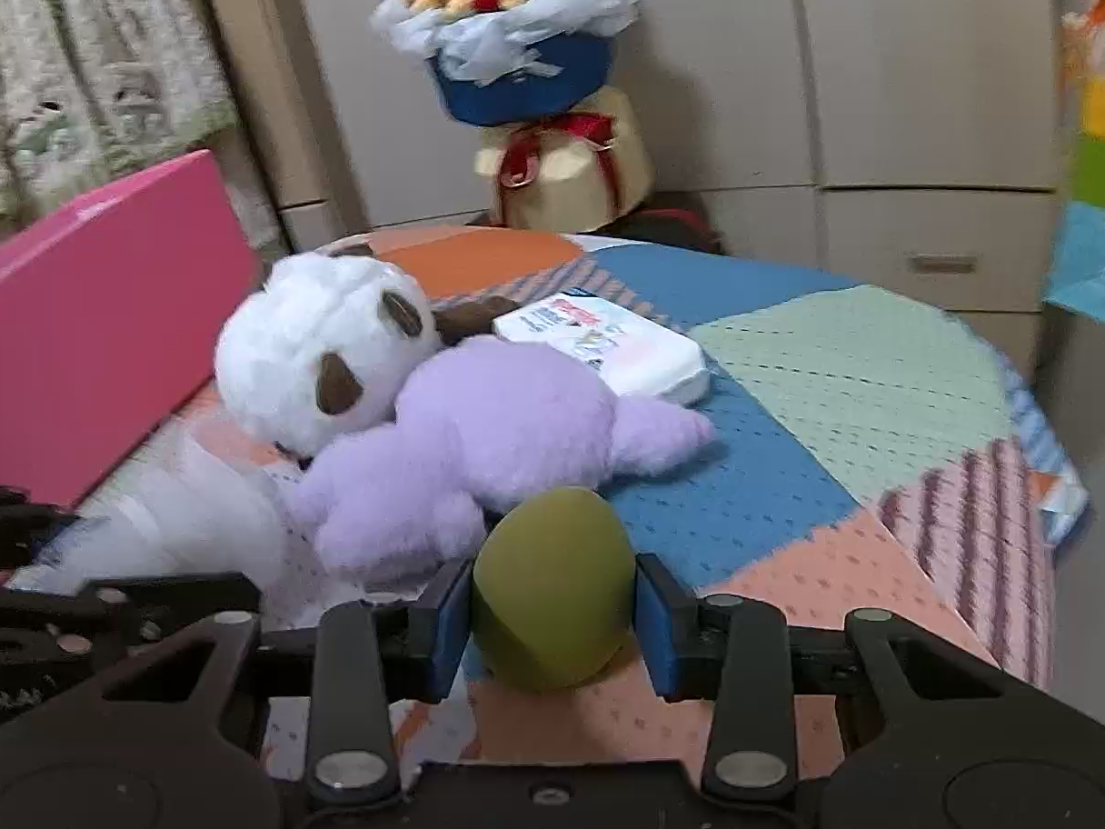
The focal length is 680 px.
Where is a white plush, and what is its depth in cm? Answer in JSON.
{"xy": [320, 306], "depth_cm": 21.0}
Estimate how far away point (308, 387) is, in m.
0.206
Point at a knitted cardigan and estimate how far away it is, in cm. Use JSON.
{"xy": [73, 68], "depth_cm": 80.3}
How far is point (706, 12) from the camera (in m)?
0.717
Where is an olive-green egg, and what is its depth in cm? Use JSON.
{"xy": [557, 568], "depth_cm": 12.5}
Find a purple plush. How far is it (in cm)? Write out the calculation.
Location: (496, 424)
Edge pixels: (296, 521), (608, 388)
Size in the image = sqrt((608 - 296)**2 + (521 - 388)**2) = 339 px
Physical size ~ 10.0 cm
Distance = focal length * physical size / size in the image = 680 * 10.0 / 339 = 20.1 cm
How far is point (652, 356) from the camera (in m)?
0.228
